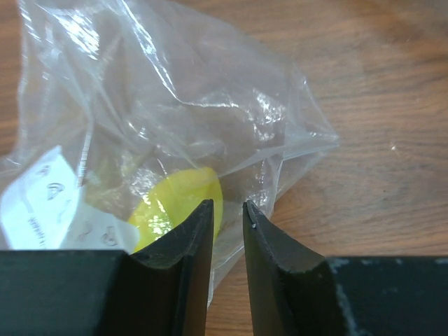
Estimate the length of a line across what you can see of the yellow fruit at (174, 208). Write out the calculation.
True span ~ 6.2 cm
Opposite edges: (131, 215), (222, 201)
Apparent span = sqrt((222 - 131)**2 + (215 - 201)**2) = 92 px
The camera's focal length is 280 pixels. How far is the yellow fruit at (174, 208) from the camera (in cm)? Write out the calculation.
Depth = focal length * true span / apparent span = 280 * 6.2 / 92 = 18.9 cm
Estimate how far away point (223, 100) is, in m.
0.199
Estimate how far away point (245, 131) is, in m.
0.201
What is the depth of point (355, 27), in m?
0.175
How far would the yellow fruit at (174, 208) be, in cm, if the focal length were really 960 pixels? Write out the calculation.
Depth = focal length * true span / apparent span = 960 * 6.2 / 92 = 64.7 cm
